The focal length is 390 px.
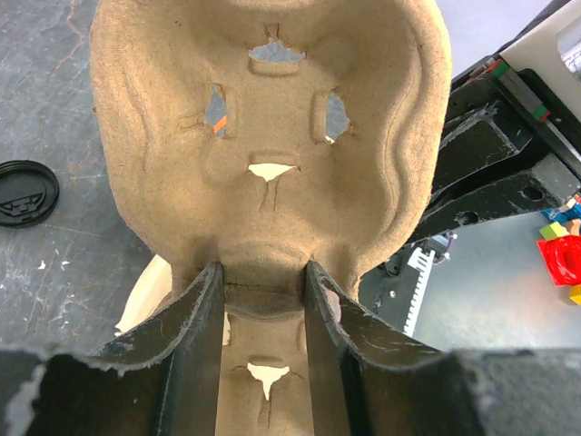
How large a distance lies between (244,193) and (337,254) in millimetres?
43

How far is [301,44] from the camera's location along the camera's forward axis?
13.1 centimetres

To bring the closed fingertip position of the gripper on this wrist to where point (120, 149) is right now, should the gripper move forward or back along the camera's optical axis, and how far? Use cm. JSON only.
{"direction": "back", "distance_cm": 2.8}

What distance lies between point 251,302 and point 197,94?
7.9 cm

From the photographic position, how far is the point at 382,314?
59.0 cm

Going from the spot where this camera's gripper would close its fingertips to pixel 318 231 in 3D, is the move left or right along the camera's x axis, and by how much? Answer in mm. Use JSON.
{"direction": "right", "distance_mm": 20}

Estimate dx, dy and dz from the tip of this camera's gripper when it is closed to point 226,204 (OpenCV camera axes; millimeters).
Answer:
(-15, -24, 2)

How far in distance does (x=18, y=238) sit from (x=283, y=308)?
0.45m

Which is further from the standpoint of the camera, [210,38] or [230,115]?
[230,115]

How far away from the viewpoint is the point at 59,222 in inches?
18.90

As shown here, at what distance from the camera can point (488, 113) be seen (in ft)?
0.51

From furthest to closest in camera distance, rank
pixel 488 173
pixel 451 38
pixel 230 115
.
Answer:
pixel 451 38 → pixel 488 173 → pixel 230 115

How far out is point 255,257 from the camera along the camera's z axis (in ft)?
0.45

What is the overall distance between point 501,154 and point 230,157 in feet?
0.36

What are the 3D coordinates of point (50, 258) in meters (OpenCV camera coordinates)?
(-0.294, 0.049, 0.461)

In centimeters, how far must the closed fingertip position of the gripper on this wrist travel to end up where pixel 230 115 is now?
6.1

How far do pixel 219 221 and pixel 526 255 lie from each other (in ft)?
2.48

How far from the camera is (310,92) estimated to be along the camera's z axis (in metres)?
0.15

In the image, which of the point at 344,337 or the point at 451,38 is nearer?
the point at 344,337

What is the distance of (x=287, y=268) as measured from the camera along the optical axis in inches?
5.42

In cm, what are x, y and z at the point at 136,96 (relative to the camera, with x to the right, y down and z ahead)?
(-4.6, -3.7, 11.6)

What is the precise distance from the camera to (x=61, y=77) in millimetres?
556

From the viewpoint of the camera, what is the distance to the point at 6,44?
21.48 inches

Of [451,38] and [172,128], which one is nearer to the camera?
[172,128]

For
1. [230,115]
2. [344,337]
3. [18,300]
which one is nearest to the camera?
[344,337]

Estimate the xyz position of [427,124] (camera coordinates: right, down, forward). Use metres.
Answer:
(0.040, -0.027, 0.117)

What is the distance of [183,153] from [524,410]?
12.8 centimetres
